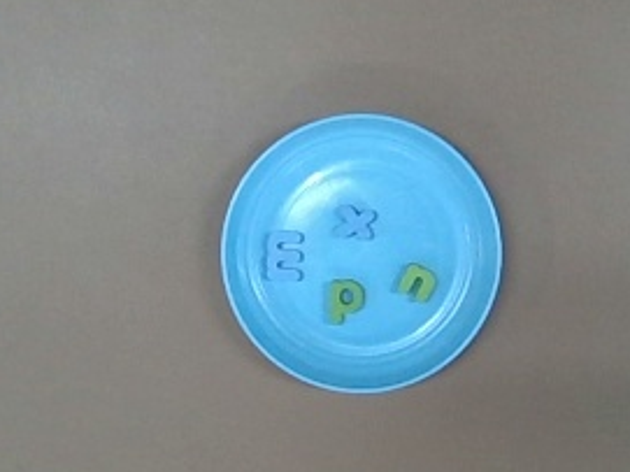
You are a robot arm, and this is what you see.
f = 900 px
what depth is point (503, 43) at 65 cm
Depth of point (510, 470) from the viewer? 67 cm
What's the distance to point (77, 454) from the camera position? 69 cm
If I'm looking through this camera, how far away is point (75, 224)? 68 cm
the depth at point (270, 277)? 66 cm
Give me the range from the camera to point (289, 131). 66 cm
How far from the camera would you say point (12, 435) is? 69 cm
